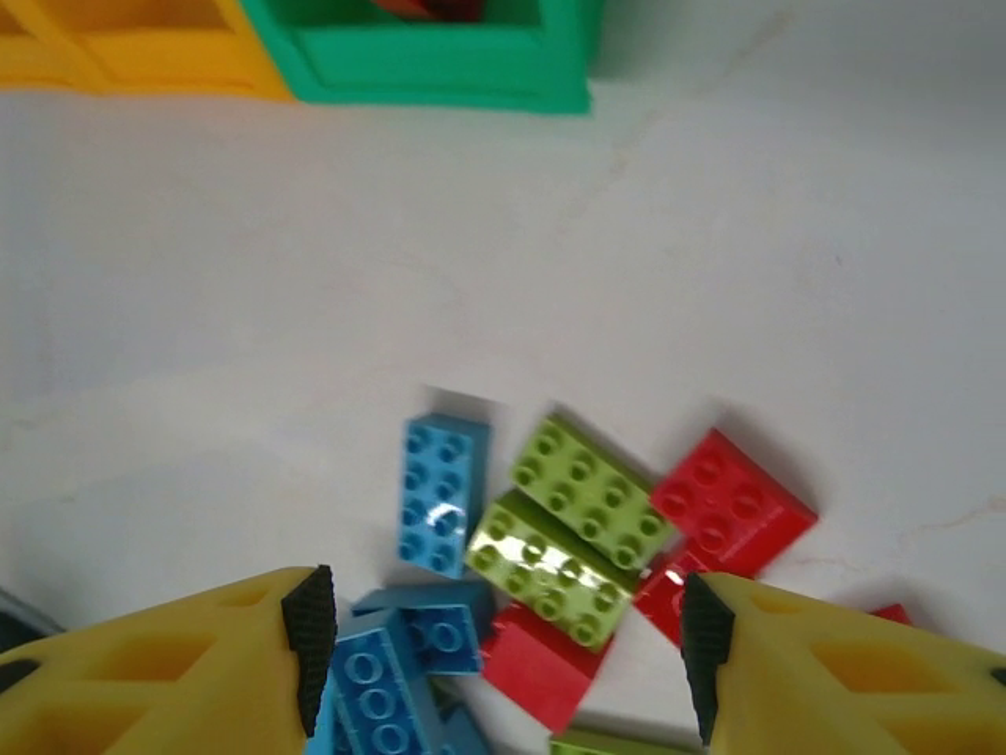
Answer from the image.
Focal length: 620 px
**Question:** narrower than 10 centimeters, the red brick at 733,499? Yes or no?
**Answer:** yes

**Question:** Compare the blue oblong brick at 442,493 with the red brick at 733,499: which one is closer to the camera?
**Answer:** the red brick

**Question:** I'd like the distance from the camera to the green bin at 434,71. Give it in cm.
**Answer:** about 20.8 centimeters

